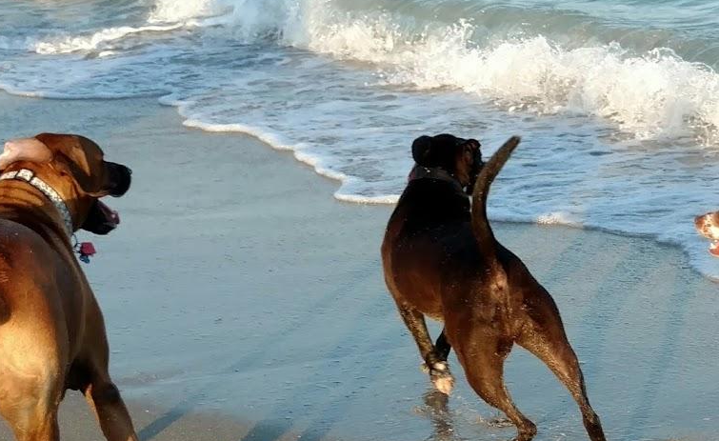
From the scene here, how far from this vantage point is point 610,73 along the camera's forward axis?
10.8 meters

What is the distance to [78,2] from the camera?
50.4 ft

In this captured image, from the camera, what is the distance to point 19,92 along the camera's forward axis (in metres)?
11.6

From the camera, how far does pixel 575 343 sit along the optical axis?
6722 mm

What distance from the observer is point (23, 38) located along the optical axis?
13.7 m

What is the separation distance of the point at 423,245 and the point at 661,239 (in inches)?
96.4

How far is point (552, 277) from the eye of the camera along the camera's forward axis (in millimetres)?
7504

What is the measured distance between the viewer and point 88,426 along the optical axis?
599cm

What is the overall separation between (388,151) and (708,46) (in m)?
2.76

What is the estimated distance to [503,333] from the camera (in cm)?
546

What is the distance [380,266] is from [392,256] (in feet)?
5.69

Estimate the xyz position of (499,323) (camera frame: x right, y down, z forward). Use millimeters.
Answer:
(457, 336, 5459)

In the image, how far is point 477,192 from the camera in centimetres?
529

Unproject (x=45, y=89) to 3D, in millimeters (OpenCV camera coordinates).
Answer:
(-2153, -902, 11764)

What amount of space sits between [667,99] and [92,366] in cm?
615

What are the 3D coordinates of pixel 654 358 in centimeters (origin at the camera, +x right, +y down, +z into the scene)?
(115, 54, 649)
